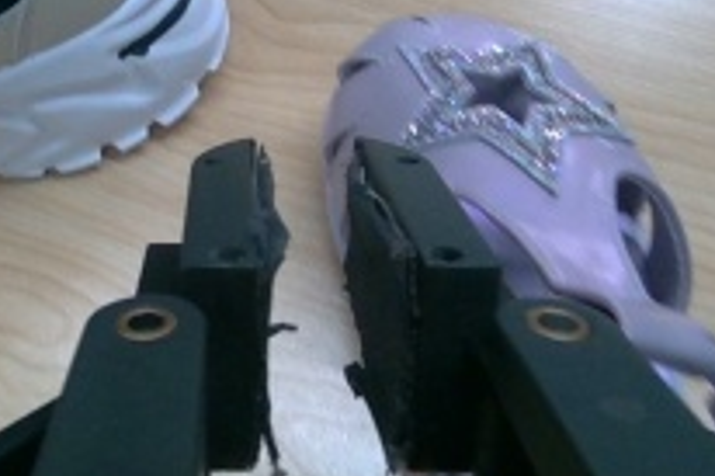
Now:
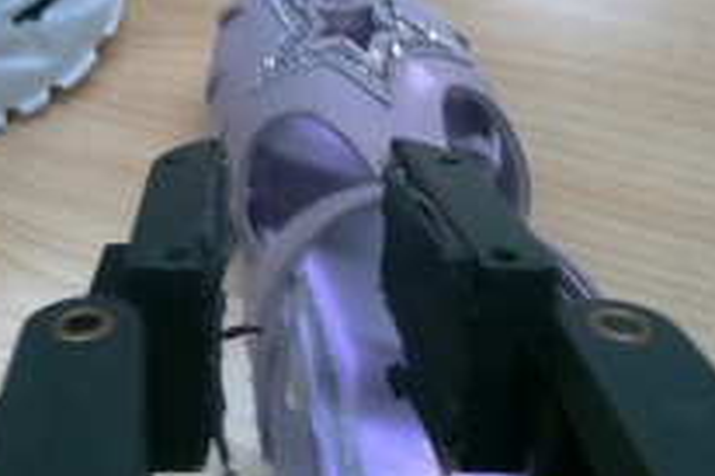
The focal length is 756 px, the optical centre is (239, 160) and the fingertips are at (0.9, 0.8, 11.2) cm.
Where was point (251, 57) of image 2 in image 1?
[386, 118]
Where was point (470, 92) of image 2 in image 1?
[634, 177]
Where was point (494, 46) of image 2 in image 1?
[631, 108]
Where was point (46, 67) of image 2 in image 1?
[147, 104]
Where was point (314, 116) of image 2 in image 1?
[468, 199]
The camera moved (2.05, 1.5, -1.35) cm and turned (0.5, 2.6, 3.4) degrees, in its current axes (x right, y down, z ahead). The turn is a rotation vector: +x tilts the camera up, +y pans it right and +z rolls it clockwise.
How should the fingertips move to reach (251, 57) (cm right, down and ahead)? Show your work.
Same point in image 1: (386, 118)
Lens distortion: small
With the camera's turn undone = (386, 118) rotated by (-0.5, -2.6, -3.4) degrees = (348, 117)
Parallax in x = 348 - 251 = 97 px
Pixels from centre = 348 - 239 = 109 px
Depth = (focal length * move right - pixels from centre * move ahead) / parallax = (756 * 2.05 - 109 * (-1.35)) / 97 = (1549.8 - (-147.15)) / 97 = 1696.95 / 97 = 17.5 cm
Right of the camera = (x - centre x) * depth / focal length = (251 - 239) * 17.5 / 756 = 0.3 cm
Down from the camera = (y - centre y) * depth / focal length = (57 - 160) * 17.5 / 756 = -2.4 cm
From the fingertips = (right, down, depth) - fingertips = (0.3, -2.4, 17.5) - (0.9, 0.8, 11.2) = (-0.6, -3.2, 6.3) cm
Would the fingertips close on that exact spot? no
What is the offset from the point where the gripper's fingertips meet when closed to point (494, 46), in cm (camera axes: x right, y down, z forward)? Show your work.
Same point in image 1: (631, 108)
Lens distortion: small
With the camera's turn undone = (631, 108) rotated by (-0.5, -2.6, -3.4) degrees = (585, 94)
Parallax in x = 585 - 494 = 91 px
Pixels from centre = 585 - 239 = 346 px
Depth = (focal length * move right - pixels from centre * move ahead) / parallax = (756 * 2.05 - 346 * (-1.35)) / 91 = (1549.8 - (-467.1)) / 91 = 2016.9 / 91 = 22.2 cm
Right of the camera = (x - centre x) * depth / focal length = (494 - 239) * 22.2 / 756 = 7.5 cm
Down from the camera = (y - centre y) * depth / focal length = (46 - 160) * 22.2 / 756 = -3.3 cm
From the fingertips = (right, down, depth) - fingertips = (7.5, -3.3, 22.2) - (0.9, 0.8, 11.2) = (6.6, -4.1, 11.0) cm
Would the fingertips close on that exact spot? no
